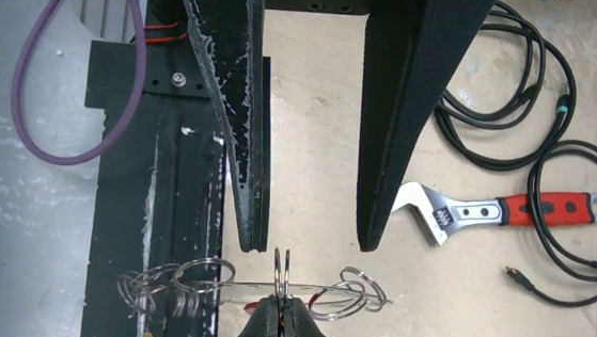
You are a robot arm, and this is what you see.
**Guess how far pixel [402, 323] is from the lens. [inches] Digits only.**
16.9

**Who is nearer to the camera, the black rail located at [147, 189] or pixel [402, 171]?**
pixel [402, 171]

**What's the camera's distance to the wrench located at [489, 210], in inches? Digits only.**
18.3

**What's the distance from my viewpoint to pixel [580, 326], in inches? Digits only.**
18.3

